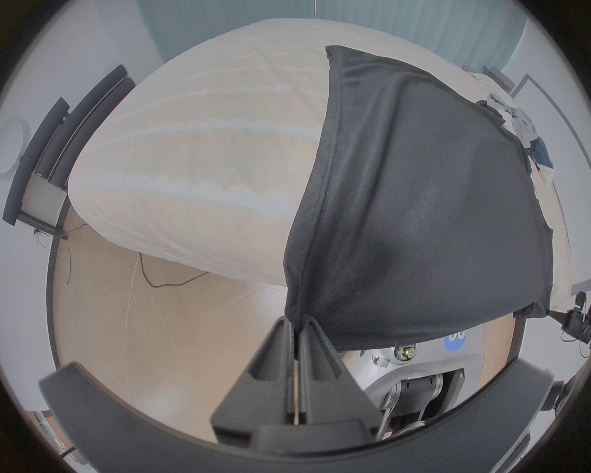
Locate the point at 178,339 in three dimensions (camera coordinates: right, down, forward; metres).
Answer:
(-0.440, 0.386, 0.451)

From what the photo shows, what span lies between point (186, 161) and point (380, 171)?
170mm

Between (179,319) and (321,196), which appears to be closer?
(321,196)

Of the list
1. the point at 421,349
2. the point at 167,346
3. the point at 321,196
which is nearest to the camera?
the point at 321,196

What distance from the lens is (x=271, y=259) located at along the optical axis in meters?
0.117

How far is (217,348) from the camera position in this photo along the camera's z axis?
449 millimetres

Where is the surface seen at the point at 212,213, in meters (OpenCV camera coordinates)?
(-0.063, -0.018, 0.114)

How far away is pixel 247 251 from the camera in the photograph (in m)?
0.118

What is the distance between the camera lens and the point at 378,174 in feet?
0.377

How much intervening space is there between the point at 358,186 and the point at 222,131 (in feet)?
0.445

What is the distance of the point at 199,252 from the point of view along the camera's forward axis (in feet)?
0.431

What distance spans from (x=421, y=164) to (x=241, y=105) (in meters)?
0.195

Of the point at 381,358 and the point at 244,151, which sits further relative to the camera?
the point at 381,358

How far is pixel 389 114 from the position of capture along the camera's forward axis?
0.393ft

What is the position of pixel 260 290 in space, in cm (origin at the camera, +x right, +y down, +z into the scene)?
(-11.2, 17.6, 50.2)

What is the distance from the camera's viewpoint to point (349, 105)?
130 mm

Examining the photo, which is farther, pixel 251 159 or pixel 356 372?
pixel 356 372

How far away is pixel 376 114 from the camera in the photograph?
0.402 ft

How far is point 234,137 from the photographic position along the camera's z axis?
127 mm

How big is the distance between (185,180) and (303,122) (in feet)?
0.393

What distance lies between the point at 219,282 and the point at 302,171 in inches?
20.24

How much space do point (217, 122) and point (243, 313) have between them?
514 mm

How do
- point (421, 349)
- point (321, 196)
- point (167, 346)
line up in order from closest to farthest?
point (321, 196)
point (421, 349)
point (167, 346)
